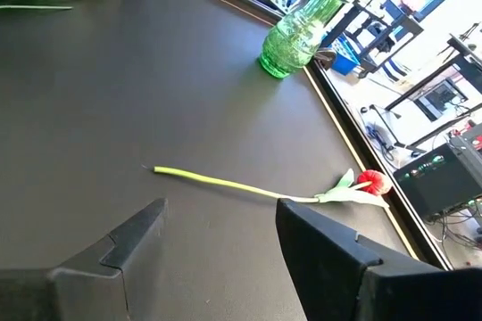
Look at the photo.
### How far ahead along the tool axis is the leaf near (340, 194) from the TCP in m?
0.190

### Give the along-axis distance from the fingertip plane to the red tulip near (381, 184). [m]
0.241

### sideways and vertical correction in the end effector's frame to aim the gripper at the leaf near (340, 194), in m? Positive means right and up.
(+0.141, -0.092)

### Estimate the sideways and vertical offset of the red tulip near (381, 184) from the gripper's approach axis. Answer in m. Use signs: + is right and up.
(+0.219, -0.103)

